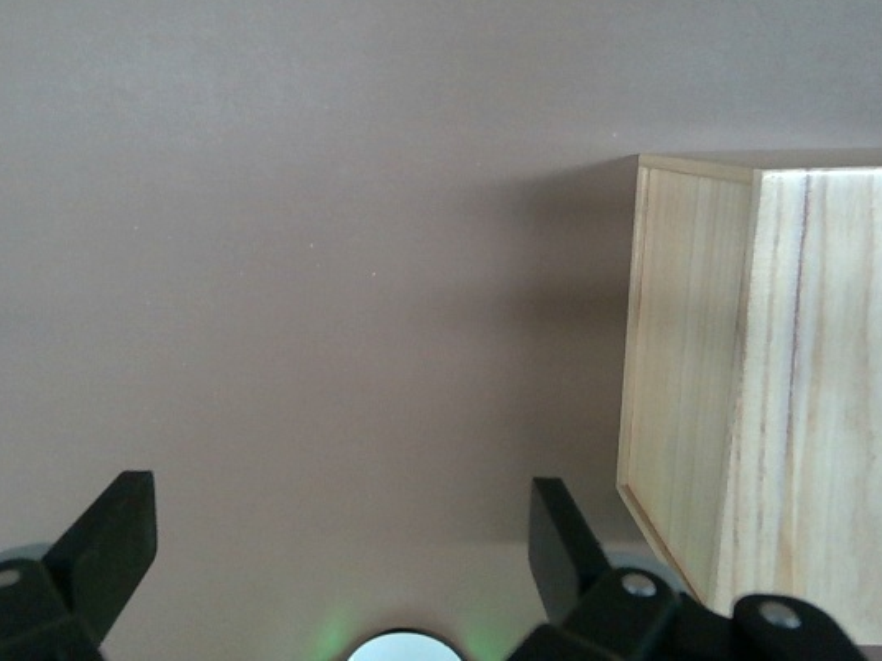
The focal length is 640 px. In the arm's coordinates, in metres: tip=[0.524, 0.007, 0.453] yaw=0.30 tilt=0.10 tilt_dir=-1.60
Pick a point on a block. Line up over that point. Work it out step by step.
Block: at (761, 472)
Going straight down, the gripper lands at: (388, 249)
Gap right in the image: about 0.255 m
Gap up in the image: about -0.123 m
Image right, in the arm's axes = (cos(yaw), sin(yaw)) = (cos(0.30), sin(0.30)) = (0.955, 0.296)
Image up, in the arm's axes = (-sin(yaw), cos(yaw)) = (-0.296, 0.955)
Move = gap right * image right + gap up * image up = 0.255 * (0.955, 0.296) + (-0.123) * (-0.296, 0.955) = (0.280, -0.042) m
Target = tip + move = (0.524, 0.007) + (0.280, -0.042) = (0.804, -0.035) m
Length of the move = sqrt(0.280^2 + (-0.042)^2) = 0.283 m
Lined up already (within 0.02 m)? 0.283 >= 0.02, so no
